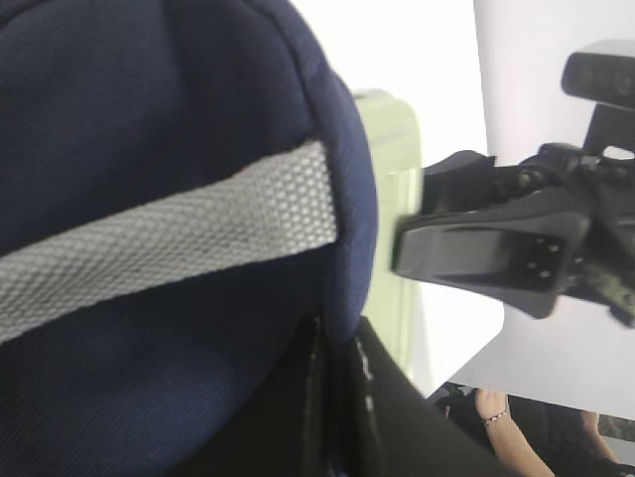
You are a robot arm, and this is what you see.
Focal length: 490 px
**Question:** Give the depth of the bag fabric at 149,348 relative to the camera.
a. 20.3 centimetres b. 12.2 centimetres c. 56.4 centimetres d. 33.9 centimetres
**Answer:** b

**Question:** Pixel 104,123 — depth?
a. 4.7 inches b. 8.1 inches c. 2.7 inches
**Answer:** a

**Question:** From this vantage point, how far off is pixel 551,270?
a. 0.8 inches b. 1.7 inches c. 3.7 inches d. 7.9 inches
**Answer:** d

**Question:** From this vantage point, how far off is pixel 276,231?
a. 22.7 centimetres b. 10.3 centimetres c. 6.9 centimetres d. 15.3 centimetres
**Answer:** b

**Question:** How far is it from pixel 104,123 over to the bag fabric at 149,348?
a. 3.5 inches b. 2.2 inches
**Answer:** b

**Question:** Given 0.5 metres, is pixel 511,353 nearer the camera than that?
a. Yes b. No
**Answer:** b

